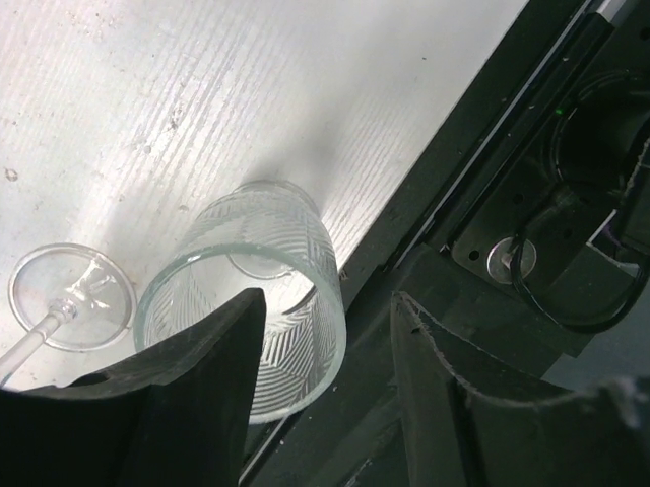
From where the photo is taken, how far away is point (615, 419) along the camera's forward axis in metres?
0.031

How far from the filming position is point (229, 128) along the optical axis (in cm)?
22.7

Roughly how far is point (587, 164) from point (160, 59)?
21.0cm

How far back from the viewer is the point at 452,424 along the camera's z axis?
0.211 ft

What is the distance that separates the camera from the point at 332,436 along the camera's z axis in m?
0.298

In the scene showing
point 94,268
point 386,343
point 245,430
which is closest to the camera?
point 245,430

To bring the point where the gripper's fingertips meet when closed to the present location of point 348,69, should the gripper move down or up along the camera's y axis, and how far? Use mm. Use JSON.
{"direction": "up", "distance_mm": 106}

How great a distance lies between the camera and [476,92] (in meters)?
0.236

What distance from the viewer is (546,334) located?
27.9 centimetres

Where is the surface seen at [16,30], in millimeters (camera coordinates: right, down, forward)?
(-143, -99, 208)

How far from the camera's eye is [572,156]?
212 millimetres

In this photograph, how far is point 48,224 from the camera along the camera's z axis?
0.241 m

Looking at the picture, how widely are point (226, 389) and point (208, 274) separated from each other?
15.6cm

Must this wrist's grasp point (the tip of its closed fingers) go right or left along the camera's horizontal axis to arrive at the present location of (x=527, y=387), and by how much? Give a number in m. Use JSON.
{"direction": "right", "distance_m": 0.032}

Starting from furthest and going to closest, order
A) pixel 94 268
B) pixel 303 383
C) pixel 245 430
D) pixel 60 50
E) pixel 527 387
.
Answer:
pixel 94 268, pixel 60 50, pixel 303 383, pixel 245 430, pixel 527 387

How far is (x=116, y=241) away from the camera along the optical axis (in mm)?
246

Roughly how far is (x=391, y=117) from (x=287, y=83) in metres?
0.055

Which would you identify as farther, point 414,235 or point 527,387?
point 414,235

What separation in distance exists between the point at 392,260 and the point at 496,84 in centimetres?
11.4

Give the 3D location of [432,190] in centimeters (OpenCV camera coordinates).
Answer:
(6.3, -3.1, 25.5)

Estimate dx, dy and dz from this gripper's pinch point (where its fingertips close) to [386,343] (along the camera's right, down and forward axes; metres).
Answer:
(0.038, 0.044, 0.126)

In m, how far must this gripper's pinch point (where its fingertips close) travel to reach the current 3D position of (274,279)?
0.113

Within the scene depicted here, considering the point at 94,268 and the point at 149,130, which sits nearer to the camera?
the point at 149,130

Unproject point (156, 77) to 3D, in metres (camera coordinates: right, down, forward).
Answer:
(-0.082, -0.081, 0.217)

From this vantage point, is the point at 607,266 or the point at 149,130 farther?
the point at 607,266

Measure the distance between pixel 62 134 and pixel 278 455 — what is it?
0.237m

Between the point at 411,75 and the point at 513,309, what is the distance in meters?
0.156
